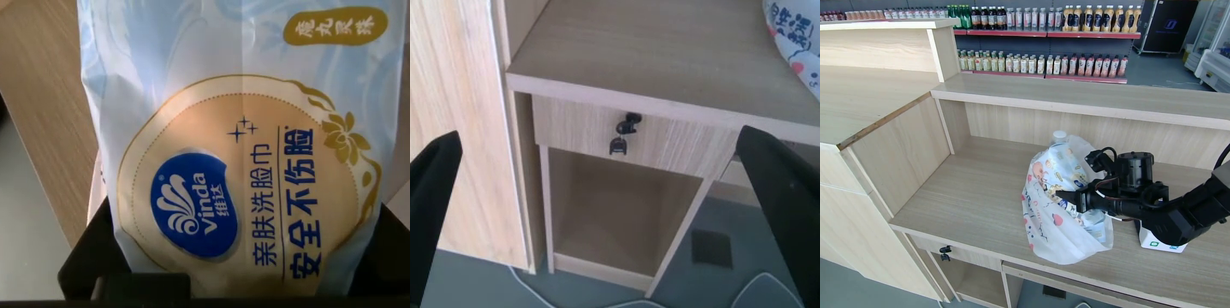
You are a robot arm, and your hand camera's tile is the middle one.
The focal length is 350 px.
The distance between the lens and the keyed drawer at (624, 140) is 50.1cm.
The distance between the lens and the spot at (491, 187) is 65.5cm.
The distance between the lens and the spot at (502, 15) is 41.5cm.
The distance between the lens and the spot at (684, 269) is 108.3cm.
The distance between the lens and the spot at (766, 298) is 107.2cm.
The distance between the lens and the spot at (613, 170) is 109.6cm.
